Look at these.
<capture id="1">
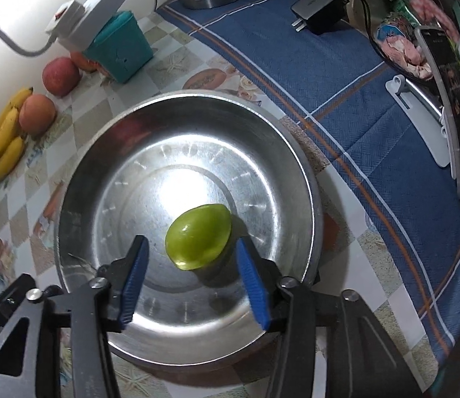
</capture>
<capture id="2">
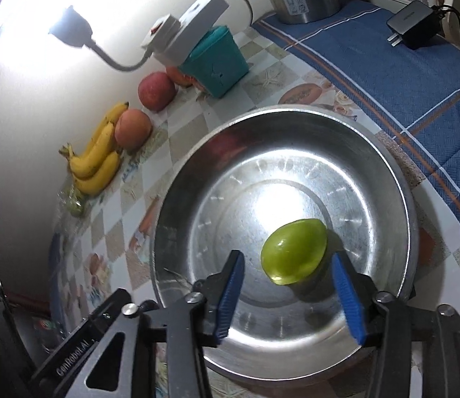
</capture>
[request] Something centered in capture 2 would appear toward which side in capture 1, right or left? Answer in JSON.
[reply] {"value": "left"}
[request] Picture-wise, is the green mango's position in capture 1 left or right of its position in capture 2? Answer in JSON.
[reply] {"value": "left"}
